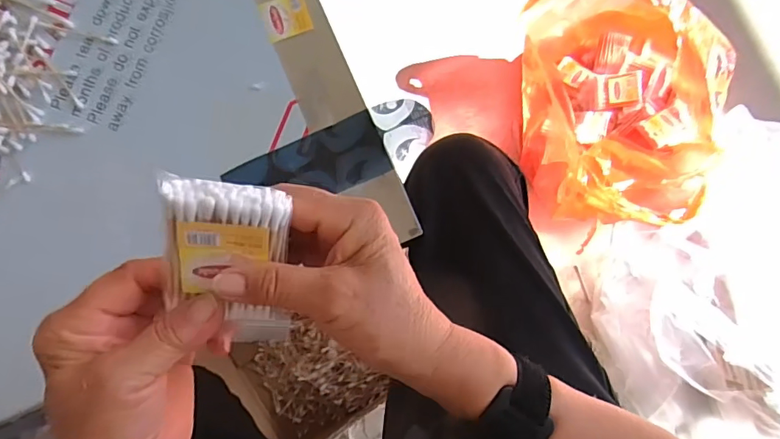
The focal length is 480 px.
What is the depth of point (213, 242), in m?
0.235
